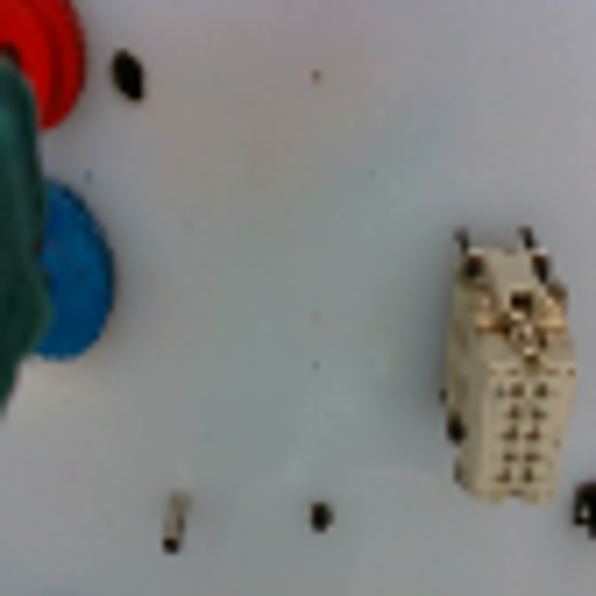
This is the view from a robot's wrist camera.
The spot at column 244, row 478 to the spot at column 358, row 31, how far (mm)? Tell me briefly.
Answer: Roughly 282 mm in a straight line.
The spot at column 223, row 571 to the spot at column 230, row 24, how far (mm)? Tell me briefly.
Answer: Roughly 367 mm in a straight line.
The spot at column 131, row 188 to the spot at column 230, row 237, how far (mm)? Tell me briefly.
Answer: Roughly 64 mm in a straight line.
For this image, determine the depth of the spot at column 230, row 237. Report lengths in mm. Tell me briefly.
Answer: Around 303 mm.
Ranking the spot at column 131, row 188 and the spot at column 223, row 571 by distance from the camera, which comes out farther? Tell me briefly.
Answer: The spot at column 223, row 571 is further away.
depth check: the spot at column 244, row 478 beyond the spot at column 358, row 31?
Answer: yes
